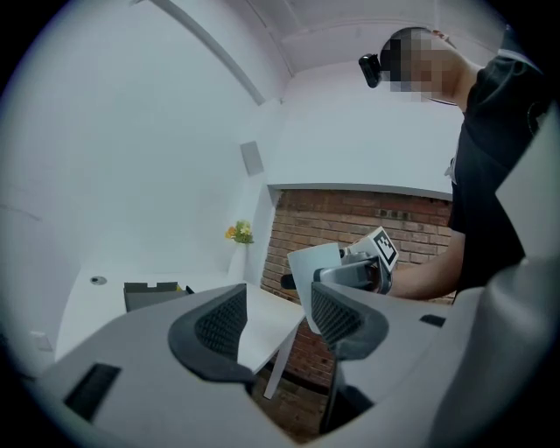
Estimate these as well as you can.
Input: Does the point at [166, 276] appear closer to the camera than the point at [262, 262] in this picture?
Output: Yes
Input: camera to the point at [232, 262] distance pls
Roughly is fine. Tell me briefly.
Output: Its depth is about 0.68 metres.
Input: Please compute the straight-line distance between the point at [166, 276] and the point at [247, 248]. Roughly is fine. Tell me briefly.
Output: Roughly 0.44 metres in a straight line.
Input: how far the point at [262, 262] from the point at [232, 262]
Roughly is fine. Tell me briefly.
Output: Somewhere around 0.29 metres.
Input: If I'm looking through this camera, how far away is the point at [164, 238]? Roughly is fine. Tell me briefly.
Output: Estimated at 0.51 metres.
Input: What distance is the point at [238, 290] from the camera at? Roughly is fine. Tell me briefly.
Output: That's 0.08 metres.
